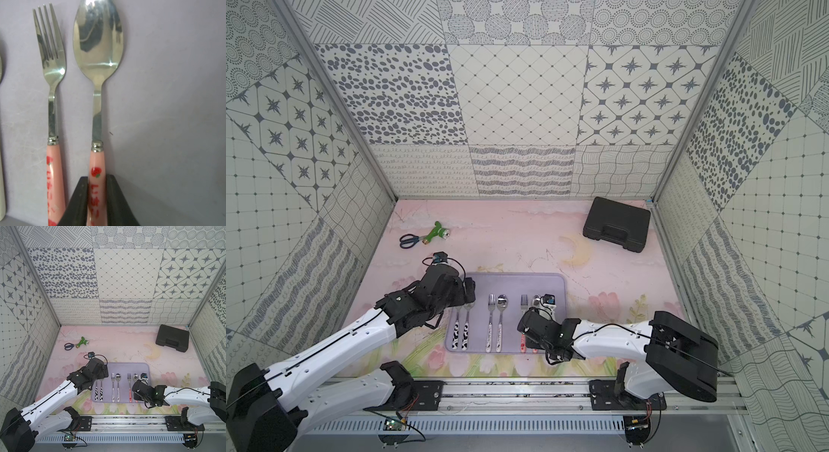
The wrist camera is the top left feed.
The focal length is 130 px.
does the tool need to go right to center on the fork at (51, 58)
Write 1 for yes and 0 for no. 0
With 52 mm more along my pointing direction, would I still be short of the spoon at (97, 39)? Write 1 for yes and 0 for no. 0
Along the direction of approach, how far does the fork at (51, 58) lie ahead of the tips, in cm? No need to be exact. Around 5 cm to go.
